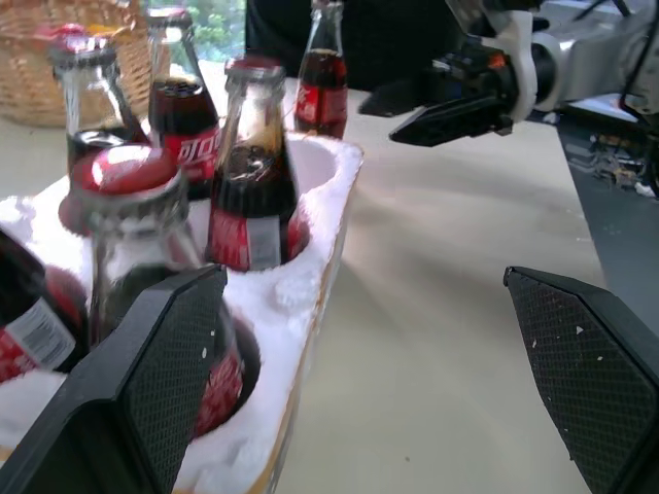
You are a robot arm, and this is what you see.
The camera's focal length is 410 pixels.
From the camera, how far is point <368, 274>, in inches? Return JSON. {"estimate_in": 13.0}
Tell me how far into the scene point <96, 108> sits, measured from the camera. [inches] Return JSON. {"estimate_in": 7.6}
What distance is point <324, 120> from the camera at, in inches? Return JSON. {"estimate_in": 15.5}
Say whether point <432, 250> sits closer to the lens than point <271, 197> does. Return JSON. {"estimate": false}
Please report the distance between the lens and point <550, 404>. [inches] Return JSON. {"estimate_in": 3.2}
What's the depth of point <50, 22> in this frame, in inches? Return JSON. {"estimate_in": 20.9}
